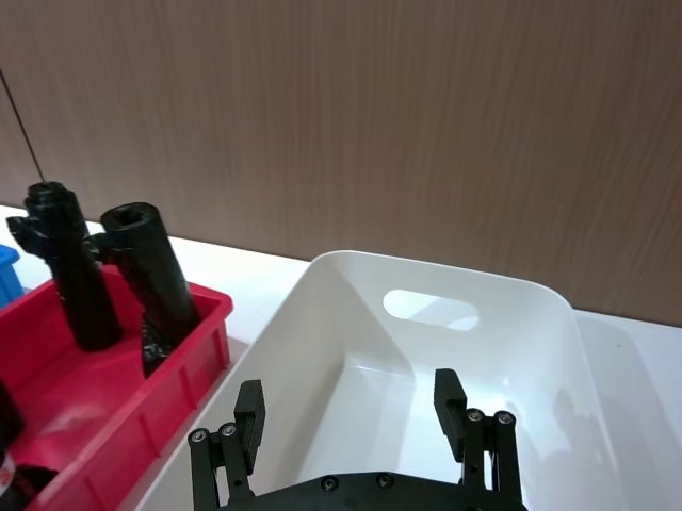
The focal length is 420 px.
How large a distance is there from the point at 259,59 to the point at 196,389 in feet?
1.095

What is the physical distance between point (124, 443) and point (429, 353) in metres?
0.245

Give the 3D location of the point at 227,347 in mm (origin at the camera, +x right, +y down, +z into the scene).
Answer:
(-103, 84, 386)

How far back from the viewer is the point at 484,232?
0.462 m

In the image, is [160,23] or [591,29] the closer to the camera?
[591,29]

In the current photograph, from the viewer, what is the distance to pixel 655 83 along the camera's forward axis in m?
0.349

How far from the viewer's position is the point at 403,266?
1.106ft

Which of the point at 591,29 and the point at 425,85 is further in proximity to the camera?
the point at 425,85

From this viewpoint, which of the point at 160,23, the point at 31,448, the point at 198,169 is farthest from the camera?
the point at 198,169

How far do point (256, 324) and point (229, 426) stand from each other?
31.2 cm

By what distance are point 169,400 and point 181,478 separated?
5.26 inches

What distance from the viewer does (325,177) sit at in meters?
0.487

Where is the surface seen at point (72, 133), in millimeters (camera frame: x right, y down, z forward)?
(-361, -167, 564)

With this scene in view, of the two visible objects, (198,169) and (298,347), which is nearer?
(298,347)

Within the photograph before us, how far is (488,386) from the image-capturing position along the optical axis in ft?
1.170

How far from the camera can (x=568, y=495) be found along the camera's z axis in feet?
0.807

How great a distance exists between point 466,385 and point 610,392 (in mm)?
137

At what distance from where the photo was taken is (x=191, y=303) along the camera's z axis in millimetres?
339

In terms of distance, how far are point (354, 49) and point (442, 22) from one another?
0.085 m

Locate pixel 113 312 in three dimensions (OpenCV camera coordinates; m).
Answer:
(-0.218, 0.055, 0.404)

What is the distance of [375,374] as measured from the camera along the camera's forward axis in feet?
1.266

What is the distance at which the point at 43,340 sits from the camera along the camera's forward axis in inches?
14.91

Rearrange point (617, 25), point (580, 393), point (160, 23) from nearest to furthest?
point (580, 393) < point (617, 25) < point (160, 23)
